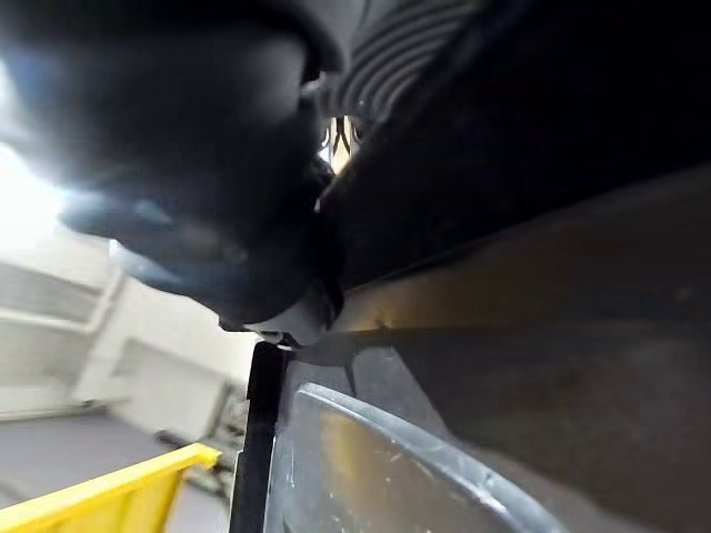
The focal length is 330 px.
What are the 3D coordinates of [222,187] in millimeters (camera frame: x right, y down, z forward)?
(-25, -19, 69)

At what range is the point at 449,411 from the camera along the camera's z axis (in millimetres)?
95

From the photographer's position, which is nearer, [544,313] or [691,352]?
[691,352]

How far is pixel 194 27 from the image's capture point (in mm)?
46

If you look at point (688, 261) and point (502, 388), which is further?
point (502, 388)

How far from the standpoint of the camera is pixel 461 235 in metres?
0.089

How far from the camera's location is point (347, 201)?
3.83 inches

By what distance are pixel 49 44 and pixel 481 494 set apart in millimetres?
116

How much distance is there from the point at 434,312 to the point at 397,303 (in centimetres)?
1.7

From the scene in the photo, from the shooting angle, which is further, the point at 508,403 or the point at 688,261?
the point at 508,403

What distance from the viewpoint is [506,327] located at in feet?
0.259

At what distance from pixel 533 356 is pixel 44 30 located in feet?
0.323

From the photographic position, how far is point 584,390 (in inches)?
2.48

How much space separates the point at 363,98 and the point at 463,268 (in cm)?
5.0

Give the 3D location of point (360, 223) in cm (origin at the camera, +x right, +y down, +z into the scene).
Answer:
(0.5, -1.7, 10.2)

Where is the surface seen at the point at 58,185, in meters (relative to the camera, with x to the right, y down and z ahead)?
(-0.053, -0.017, 0.062)

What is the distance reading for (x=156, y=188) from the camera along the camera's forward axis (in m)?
0.064

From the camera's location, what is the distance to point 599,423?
61 mm

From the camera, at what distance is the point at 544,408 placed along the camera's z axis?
6.9 centimetres

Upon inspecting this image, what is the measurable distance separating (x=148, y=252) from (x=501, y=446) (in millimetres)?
95

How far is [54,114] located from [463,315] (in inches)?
3.72
